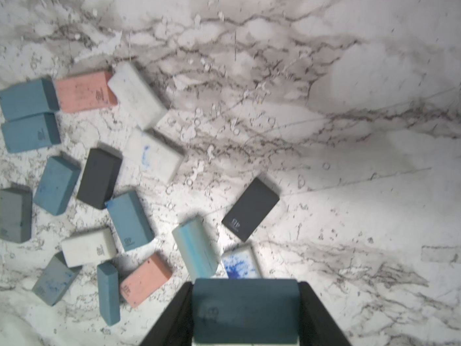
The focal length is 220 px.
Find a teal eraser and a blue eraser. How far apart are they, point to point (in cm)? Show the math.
Teal eraser: at (27, 99), depth ≈ 18.6 cm
Blue eraser: at (60, 176), depth ≈ 19.1 cm
Offset in the image plane ≈ 6.6 cm
Depth offset = 19.1 − 18.6 = 0.5 cm
Straight-line distance = √(offset in the image plane² + depth offset²) = √(6.6² + 0.5²) = 6.6 cm
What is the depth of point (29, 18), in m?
0.19
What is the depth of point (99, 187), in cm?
18.7
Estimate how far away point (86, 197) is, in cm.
19.0
